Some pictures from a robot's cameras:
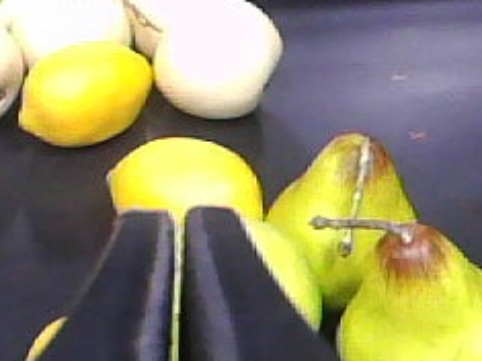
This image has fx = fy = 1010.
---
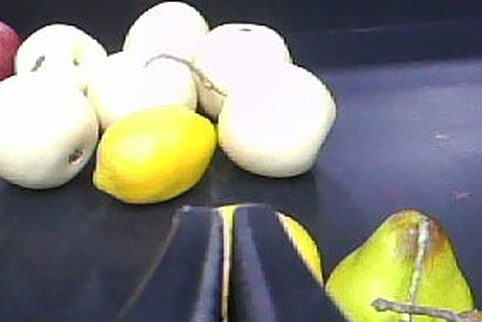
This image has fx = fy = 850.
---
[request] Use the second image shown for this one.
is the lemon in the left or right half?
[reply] left
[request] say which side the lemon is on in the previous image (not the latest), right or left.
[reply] left
